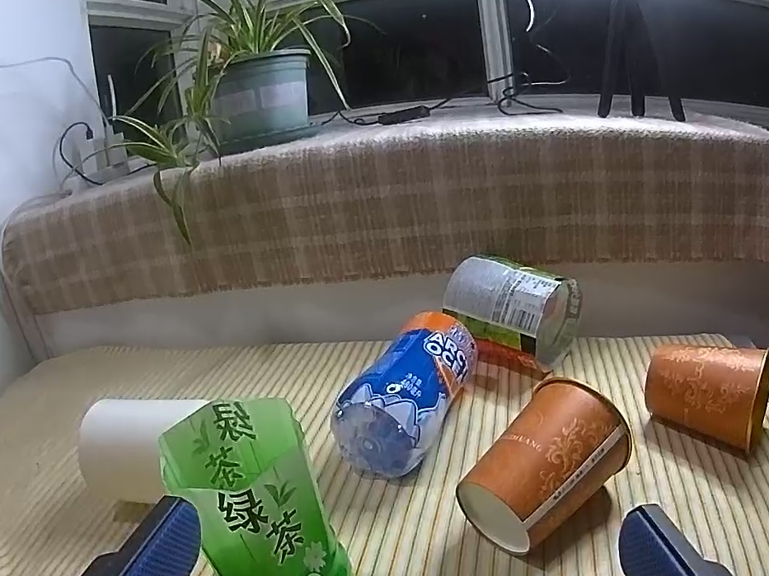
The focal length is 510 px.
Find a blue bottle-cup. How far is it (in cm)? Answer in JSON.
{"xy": [406, 398], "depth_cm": 31.2}
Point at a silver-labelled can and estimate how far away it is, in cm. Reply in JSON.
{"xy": [513, 303], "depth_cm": 39.4}
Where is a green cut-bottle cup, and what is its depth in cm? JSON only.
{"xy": [270, 538], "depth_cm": 17.8}
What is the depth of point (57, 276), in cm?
53.8
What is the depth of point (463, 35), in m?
1.04
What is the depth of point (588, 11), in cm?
96.3
